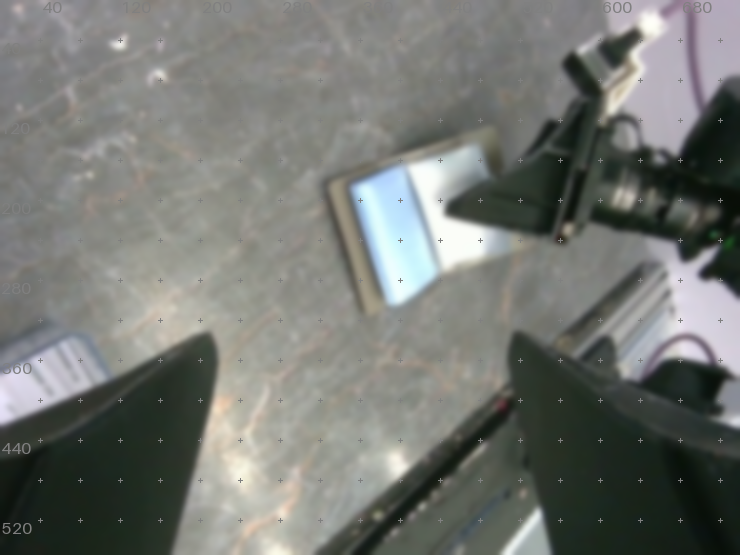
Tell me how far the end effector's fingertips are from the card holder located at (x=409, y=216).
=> 10.0 inches
